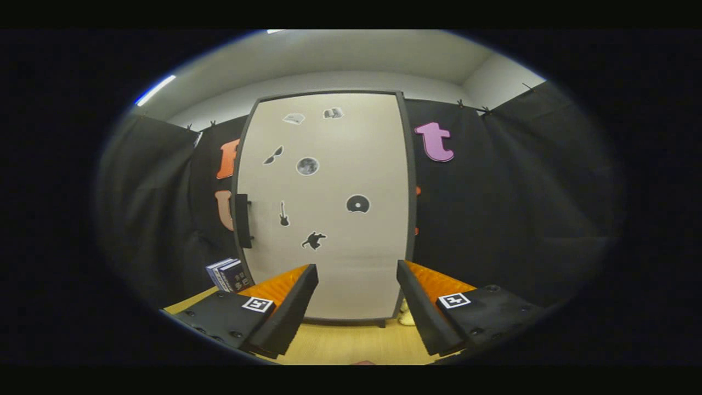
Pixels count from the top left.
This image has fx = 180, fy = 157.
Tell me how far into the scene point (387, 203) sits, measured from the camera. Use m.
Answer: 0.347
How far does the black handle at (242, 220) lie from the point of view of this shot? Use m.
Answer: 0.304
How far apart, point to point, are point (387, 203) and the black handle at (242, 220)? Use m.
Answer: 0.291
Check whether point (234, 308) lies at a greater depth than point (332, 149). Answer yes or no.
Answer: No
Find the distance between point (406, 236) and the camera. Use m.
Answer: 0.351
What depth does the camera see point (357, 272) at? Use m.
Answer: 0.361
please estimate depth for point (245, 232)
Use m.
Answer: 0.306
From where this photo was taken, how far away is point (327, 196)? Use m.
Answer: 0.343
